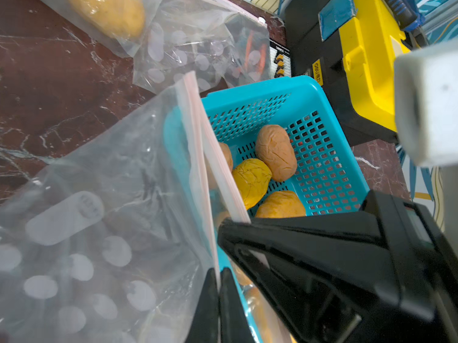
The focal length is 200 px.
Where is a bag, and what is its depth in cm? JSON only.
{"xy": [110, 7], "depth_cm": 24.8}
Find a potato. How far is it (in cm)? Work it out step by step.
Pixel: (274, 151)
Endpoints: (263, 126), (287, 178)
Size in the image = sqrt((287 - 263)**2 + (178 - 126)**2) = 57 px
Physical size ~ 8.5 cm
Depth = focal length * physical size / size in the image = 200 * 8.5 / 57 = 29.8 cm
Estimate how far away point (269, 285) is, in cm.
11.4
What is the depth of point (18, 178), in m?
0.209
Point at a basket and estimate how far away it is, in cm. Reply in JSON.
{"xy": [287, 102], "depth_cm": 32.1}
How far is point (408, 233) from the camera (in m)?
0.093
